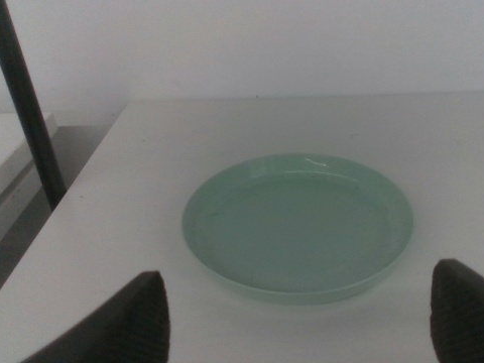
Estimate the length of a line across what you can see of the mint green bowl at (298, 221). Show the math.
Physical span ≈ 18.3 cm
Edge pixels: (183, 228), (411, 228)
Span in pixels = 411 − 183 = 228 px
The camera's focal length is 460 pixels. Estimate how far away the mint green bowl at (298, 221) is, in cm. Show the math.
Distance from the camera = focal length × physical span / span in pixels = 460 × 18.3 / 228 = 36.9 cm
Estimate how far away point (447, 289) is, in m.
0.107
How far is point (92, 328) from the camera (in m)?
0.087
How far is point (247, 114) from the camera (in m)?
0.596
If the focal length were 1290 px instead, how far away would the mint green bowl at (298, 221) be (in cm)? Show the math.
Distance from the camera = focal length × physical span / span in pixels = 1290 × 18.3 / 228 = 103.5 cm
